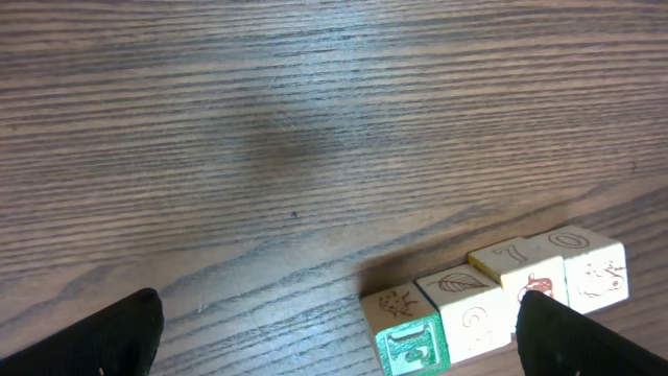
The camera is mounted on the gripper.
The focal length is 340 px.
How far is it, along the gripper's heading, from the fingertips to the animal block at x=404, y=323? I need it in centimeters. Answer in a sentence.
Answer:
Counting only the direction the gripper points, the animal block at x=404, y=323 is ahead of the jaw tips by 3.4 centimeters.
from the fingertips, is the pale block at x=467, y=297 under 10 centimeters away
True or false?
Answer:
true
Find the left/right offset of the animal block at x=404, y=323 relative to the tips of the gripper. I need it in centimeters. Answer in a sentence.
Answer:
Taken left-right from the claw, the animal block at x=404, y=323 is located 3.1 centimeters to the right.
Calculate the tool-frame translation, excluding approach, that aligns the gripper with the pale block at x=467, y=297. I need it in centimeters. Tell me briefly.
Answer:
Move 5.9 centimeters to the right and 3.6 centimeters down.
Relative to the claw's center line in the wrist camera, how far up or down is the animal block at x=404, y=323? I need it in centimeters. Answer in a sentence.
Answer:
In the end effector frame, the vertical misalignment between the approach axis and the animal block at x=404, y=323 is 4.3 centimeters down.
